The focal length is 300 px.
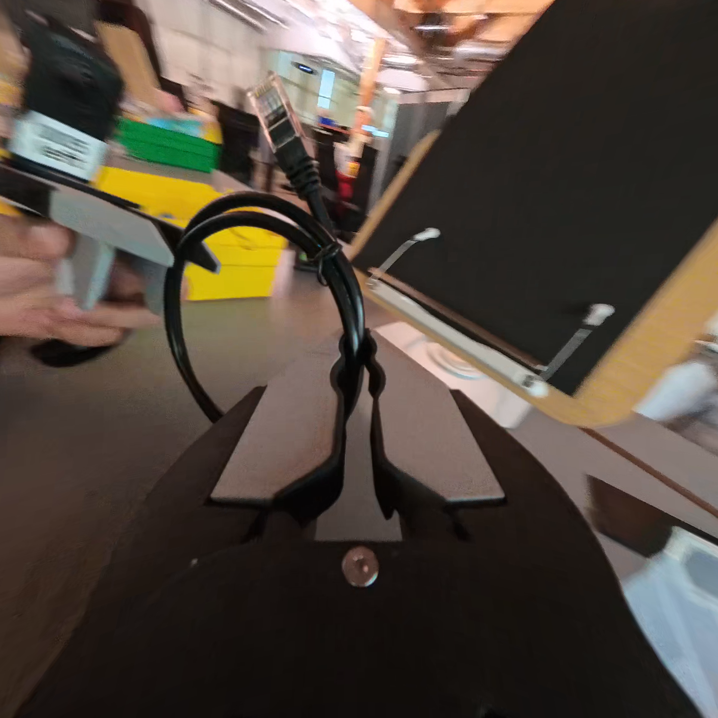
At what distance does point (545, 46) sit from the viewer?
354 millimetres

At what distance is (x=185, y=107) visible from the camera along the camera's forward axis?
3098mm

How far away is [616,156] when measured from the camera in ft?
0.953

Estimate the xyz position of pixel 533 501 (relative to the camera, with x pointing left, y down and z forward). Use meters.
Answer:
(-0.037, 0.030, 0.064)

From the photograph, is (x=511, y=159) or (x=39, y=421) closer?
(x=39, y=421)

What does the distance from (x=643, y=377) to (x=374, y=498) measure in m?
0.241

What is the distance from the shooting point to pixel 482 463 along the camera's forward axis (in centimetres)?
7.2

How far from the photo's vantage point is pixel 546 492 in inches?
2.58

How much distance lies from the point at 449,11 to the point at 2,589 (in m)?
7.044

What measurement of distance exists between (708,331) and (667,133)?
0.192 meters

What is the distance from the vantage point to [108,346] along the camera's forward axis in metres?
0.284

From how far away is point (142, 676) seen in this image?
3.9cm

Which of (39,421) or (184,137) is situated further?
(184,137)

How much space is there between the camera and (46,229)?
0.161 m

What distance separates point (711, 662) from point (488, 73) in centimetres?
53.2

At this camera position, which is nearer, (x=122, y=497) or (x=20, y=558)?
(x=20, y=558)

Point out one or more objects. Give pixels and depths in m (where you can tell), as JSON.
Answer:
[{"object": "coiled black network cable", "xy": [351, 295]}, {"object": "dark table", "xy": [77, 427], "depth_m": 0.213}, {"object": "clear plug", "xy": [276, 116]}, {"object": "green bin", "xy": [167, 147], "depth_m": 1.008}, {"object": "white stand", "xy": [447, 361]}, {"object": "yellow bin", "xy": [233, 268], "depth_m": 0.389}]

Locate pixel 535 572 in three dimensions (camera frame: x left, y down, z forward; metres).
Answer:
(-0.031, 0.037, 0.052)
